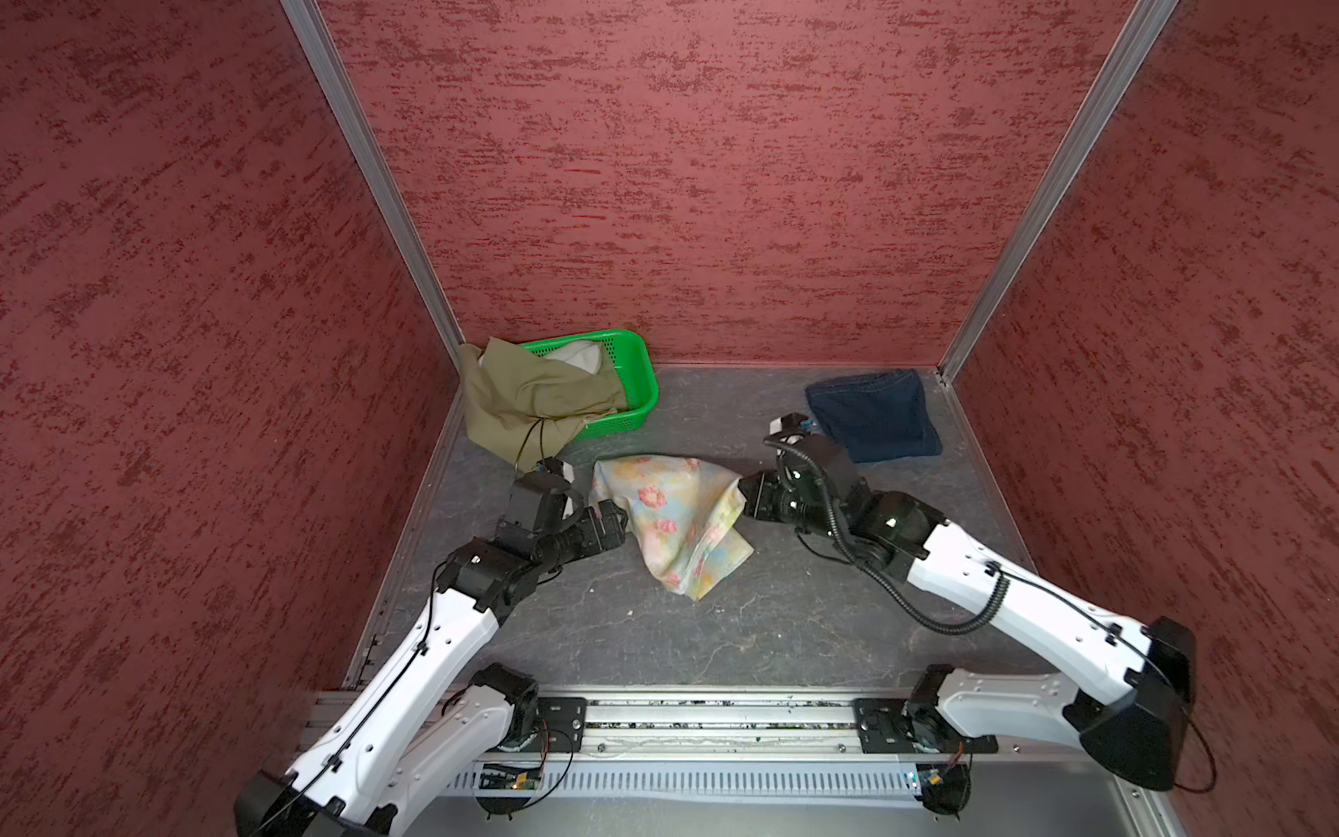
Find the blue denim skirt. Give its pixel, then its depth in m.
(865, 416), 1.125 m
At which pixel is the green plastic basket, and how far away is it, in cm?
(633, 361), 118.6 cm
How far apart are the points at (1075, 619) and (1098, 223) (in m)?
0.721
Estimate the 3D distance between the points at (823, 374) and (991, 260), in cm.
41.6
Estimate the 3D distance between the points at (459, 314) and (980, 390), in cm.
120.7
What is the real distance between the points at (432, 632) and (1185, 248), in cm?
103.9
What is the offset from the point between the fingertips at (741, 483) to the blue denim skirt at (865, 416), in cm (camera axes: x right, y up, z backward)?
31.7, 9.7, -37.1
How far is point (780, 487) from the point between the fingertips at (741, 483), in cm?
10.9
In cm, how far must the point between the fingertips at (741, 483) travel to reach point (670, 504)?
18.9
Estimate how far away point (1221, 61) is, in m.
0.647
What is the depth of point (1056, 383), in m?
0.927
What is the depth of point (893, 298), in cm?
112.2
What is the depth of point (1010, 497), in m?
1.055
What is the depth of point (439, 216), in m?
0.966
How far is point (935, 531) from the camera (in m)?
0.507
